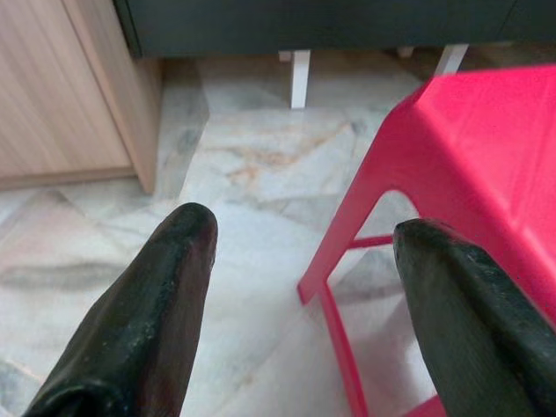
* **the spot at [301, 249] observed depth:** 0.72 metres
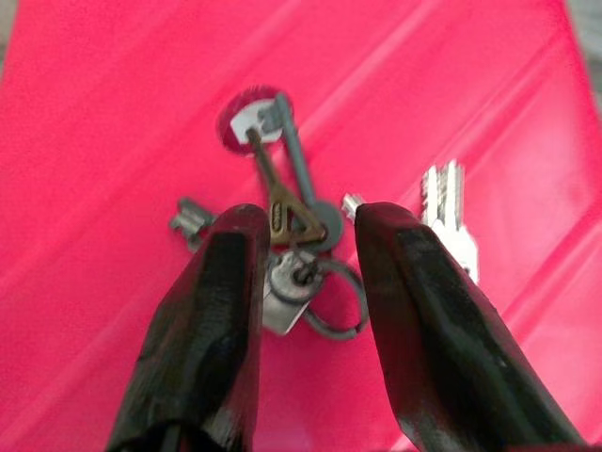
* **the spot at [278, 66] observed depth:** 0.15 metres
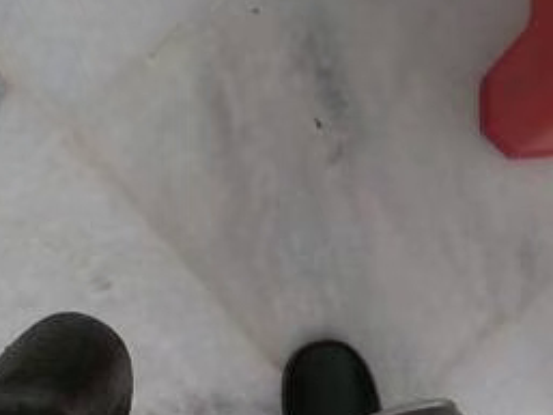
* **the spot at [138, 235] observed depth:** 0.64 metres
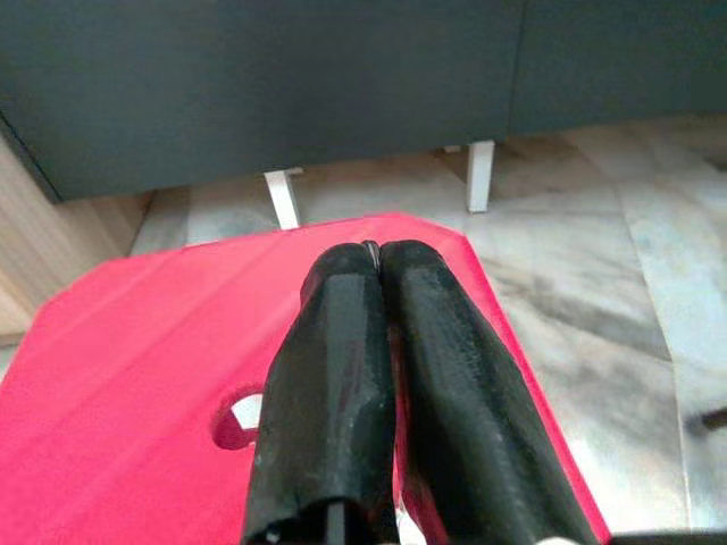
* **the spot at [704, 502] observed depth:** 0.54 metres
